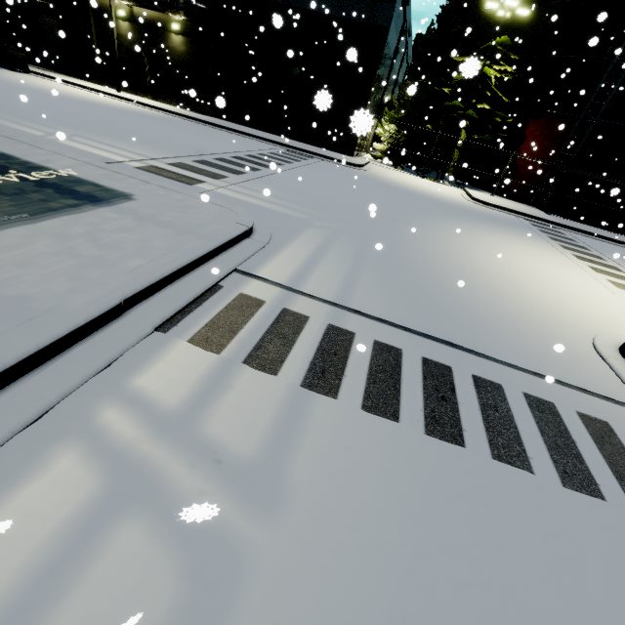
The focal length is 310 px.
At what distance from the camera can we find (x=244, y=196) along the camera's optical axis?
9.02 metres

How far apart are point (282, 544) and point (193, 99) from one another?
1196 inches

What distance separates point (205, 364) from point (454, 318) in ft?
14.2

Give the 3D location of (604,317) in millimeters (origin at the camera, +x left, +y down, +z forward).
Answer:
(-6950, 128, 7426)

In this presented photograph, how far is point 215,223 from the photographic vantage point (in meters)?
6.06

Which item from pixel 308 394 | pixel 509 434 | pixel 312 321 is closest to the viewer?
pixel 308 394

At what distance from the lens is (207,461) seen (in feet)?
8.14

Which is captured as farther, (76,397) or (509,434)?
(509,434)

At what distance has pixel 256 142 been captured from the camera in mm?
20016

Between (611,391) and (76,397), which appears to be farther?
(611,391)

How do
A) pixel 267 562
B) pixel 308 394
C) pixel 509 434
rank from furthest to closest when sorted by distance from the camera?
1. pixel 509 434
2. pixel 308 394
3. pixel 267 562

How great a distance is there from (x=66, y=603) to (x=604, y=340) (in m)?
8.41

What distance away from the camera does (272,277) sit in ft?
17.3

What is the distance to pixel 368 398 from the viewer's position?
3.50 m

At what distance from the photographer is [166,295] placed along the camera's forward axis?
406 cm

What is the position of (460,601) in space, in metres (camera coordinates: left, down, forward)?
(-0.99, 1.94, 2.10)

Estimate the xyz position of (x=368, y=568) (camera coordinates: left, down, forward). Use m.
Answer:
(-0.38, 1.75, 2.14)

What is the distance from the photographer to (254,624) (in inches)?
70.2

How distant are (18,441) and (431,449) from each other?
344 centimetres

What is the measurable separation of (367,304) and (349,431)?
2650mm

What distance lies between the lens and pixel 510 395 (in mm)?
4148

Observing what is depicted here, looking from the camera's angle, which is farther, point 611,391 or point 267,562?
point 611,391

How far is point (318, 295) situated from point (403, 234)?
5.52 meters
